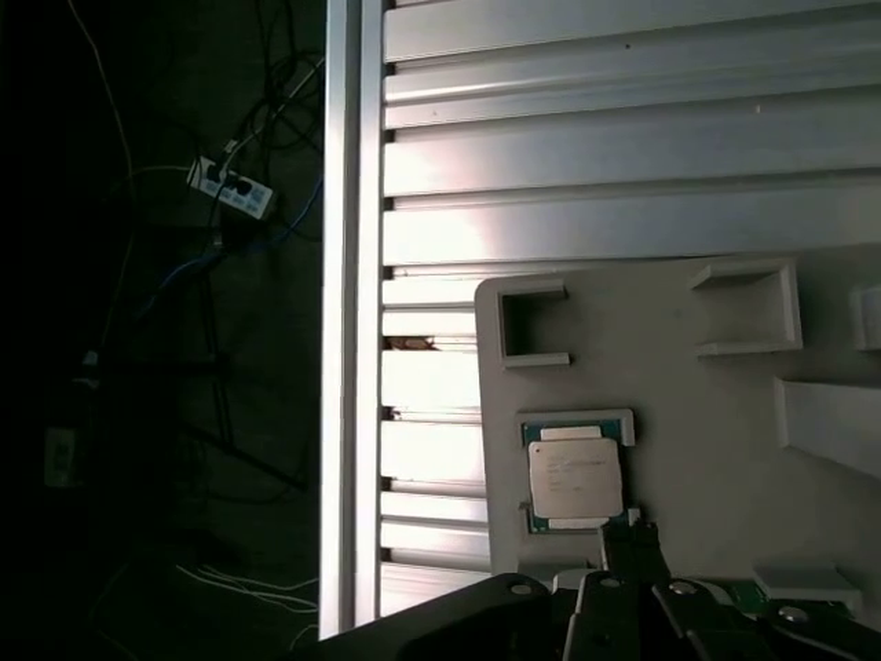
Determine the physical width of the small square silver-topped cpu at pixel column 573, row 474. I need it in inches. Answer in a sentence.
Measured across, the small square silver-topped cpu at pixel column 573, row 474 comes to 1.7 inches.

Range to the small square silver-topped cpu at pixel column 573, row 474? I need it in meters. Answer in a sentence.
The distance from the camera to the small square silver-topped cpu at pixel column 573, row 474 is 0.261 meters.

